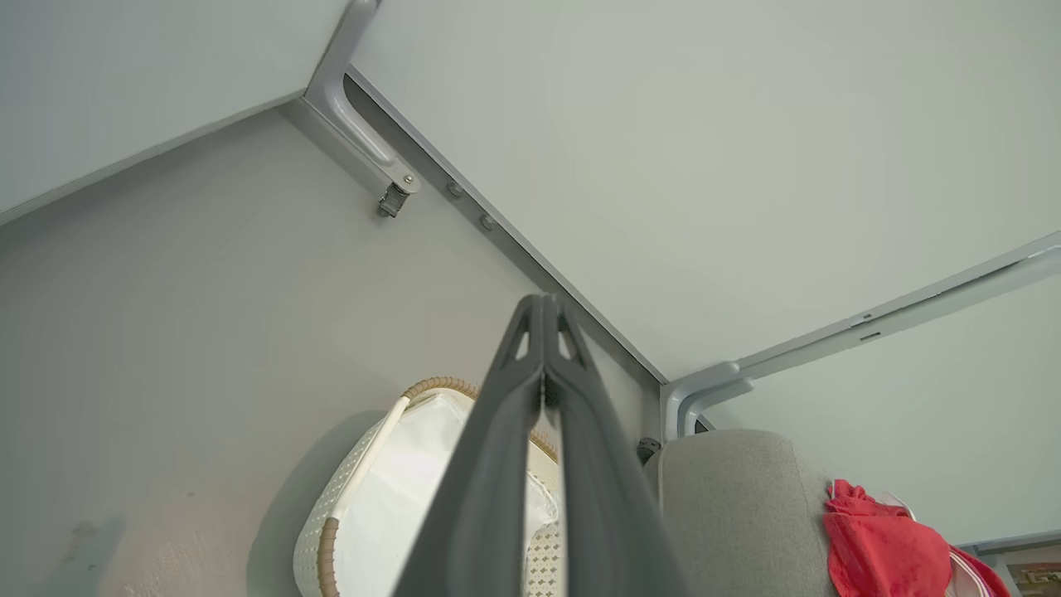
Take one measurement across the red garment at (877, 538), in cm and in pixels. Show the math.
Physical size: about 14.6 cm
Edges: (830, 538), (942, 538)
Size in pixels = 942 - 830 = 112 px
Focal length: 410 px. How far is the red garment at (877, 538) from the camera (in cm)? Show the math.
Distance = focal length * physical size / size in pixels = 410 * 14.6 / 112 = 53.4 cm
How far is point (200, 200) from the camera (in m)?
0.51
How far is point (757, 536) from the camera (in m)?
0.56
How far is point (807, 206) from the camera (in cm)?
68.0
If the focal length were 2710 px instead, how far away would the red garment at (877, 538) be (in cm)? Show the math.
Distance = focal length * physical size / size in pixels = 2710 * 14.6 / 112 = 353.3 cm
